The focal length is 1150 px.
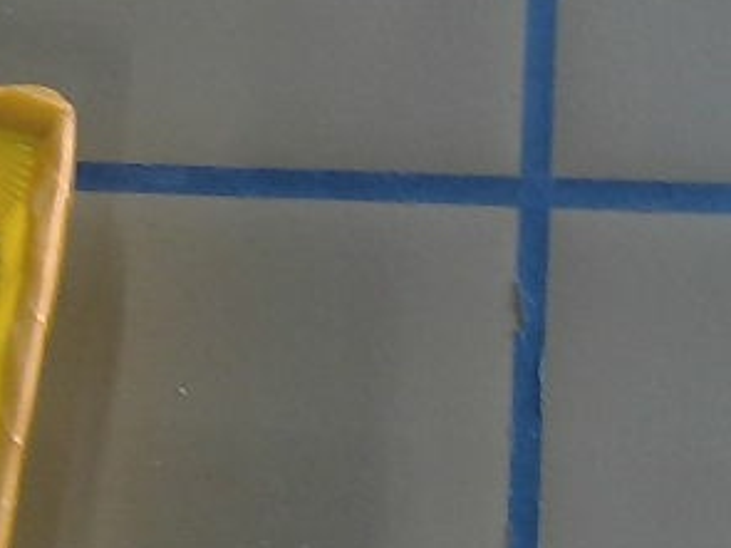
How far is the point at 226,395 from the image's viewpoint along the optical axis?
37.8 cm

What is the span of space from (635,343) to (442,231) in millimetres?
72

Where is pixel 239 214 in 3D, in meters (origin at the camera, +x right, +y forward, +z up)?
(-0.042, 0.380, 0.020)

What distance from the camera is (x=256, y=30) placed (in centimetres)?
38.3

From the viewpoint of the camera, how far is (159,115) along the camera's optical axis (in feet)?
1.263

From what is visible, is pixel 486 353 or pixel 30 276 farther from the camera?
pixel 486 353

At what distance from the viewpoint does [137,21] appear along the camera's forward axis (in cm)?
38.7

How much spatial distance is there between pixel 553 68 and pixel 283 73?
0.294 feet

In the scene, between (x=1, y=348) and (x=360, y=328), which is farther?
(x=360, y=328)

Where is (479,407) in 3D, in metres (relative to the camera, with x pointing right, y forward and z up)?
(0.037, 0.370, -0.043)

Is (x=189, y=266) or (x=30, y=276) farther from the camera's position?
(x=189, y=266)

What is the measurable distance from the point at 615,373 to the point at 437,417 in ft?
0.193

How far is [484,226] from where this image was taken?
1.224 ft

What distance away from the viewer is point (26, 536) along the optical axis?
1.249 ft

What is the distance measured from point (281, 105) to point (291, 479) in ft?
0.405

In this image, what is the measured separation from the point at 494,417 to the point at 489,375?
14 mm

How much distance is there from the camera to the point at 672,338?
1.200ft

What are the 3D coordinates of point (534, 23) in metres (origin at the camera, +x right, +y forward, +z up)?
(0.056, 0.375, 0.083)

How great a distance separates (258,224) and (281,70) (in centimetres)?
5.2

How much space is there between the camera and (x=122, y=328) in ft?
1.252

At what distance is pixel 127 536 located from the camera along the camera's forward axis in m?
0.378
